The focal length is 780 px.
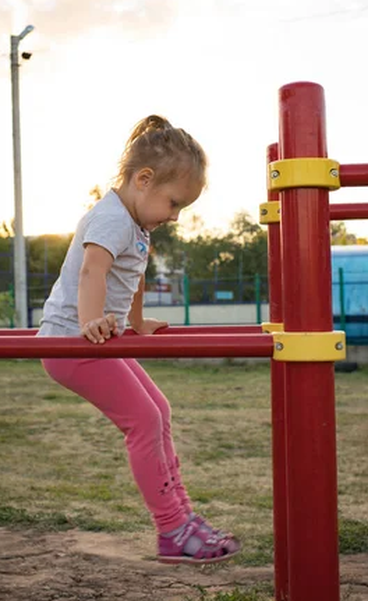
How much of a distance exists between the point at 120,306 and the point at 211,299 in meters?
26.4

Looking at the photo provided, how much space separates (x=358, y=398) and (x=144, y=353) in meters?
6.08

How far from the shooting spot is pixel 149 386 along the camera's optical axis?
2011 mm

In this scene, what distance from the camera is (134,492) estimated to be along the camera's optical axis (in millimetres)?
3753

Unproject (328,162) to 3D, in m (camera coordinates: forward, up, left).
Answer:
(1.37, 0.24, -0.25)

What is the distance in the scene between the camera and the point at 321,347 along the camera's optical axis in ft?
4.37

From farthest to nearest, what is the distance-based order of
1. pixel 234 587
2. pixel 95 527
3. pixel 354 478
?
pixel 354 478, pixel 95 527, pixel 234 587

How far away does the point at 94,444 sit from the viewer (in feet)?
16.4

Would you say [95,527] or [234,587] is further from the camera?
[95,527]

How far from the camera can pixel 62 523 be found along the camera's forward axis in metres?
3.16

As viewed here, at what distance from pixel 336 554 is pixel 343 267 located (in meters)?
11.7

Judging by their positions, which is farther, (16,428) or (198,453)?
(16,428)

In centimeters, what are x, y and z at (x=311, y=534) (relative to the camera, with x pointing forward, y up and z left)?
(133, -40, -22)

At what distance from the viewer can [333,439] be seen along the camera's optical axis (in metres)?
1.35

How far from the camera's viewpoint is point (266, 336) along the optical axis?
139 cm

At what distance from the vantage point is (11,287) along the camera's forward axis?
18.0 meters

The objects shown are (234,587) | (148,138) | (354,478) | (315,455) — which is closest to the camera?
(315,455)

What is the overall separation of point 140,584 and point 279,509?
0.61 metres

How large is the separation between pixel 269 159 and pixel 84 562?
4.88ft

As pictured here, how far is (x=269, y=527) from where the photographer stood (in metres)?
3.12

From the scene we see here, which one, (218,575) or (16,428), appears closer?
(218,575)

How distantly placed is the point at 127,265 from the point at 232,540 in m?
0.71

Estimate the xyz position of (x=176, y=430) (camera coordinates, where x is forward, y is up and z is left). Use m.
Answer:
(5.39, -0.89, 0.05)
